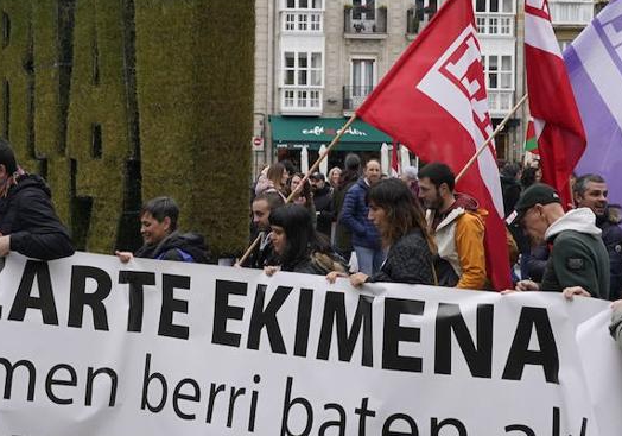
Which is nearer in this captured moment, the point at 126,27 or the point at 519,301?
the point at 519,301

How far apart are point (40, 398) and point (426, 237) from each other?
6.98 ft

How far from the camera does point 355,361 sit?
18.2 ft

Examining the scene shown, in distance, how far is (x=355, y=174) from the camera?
14.7 metres

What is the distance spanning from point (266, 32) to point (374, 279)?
41493mm

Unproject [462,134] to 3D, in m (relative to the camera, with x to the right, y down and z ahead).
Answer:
(0.94, -0.52, 7.60)

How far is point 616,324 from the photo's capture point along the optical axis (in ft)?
14.9

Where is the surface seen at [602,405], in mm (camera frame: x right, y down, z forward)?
(1091, 702, 4665)

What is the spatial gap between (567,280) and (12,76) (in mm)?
5773

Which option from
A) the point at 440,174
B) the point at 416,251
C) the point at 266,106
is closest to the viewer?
the point at 416,251

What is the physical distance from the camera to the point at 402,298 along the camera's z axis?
17.9 ft

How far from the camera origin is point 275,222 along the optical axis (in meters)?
6.26

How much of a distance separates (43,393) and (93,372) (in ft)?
0.92

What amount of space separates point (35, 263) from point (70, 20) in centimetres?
344

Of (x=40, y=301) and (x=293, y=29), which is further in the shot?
(x=293, y=29)

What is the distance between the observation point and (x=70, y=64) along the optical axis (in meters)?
9.13

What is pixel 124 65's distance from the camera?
8.30m

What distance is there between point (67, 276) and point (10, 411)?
74 centimetres

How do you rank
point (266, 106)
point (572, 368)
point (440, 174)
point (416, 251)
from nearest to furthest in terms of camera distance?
1. point (572, 368)
2. point (416, 251)
3. point (440, 174)
4. point (266, 106)

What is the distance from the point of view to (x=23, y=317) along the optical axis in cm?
617

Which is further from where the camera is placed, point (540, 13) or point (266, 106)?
point (266, 106)

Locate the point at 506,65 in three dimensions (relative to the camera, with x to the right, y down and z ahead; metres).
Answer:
(7.64, -5.98, 47.80)

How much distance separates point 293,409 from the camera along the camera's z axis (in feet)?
18.5
